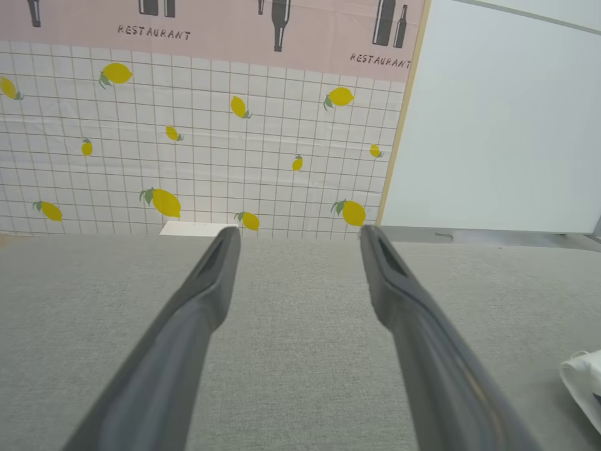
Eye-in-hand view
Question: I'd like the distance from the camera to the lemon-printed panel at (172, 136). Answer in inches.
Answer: 32.5 inches

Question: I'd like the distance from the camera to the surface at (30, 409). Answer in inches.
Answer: 7.9 inches

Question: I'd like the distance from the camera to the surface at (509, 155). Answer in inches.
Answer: 46.5 inches

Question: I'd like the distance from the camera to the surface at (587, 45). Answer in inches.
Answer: 40.8 inches

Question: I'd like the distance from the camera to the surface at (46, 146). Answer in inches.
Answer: 31.0 inches

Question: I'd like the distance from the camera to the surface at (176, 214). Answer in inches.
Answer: 36.6 inches

